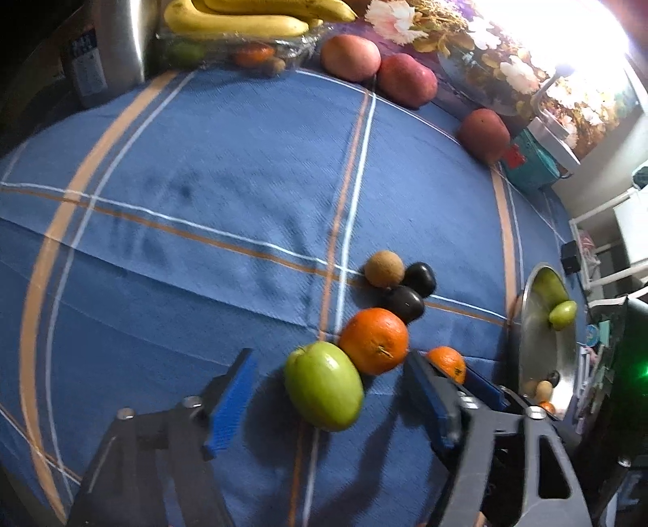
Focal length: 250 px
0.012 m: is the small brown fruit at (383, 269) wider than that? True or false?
true
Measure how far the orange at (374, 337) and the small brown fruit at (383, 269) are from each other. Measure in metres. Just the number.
0.047
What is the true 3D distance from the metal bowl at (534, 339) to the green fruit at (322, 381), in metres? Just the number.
0.293
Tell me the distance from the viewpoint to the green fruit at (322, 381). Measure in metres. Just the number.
0.112
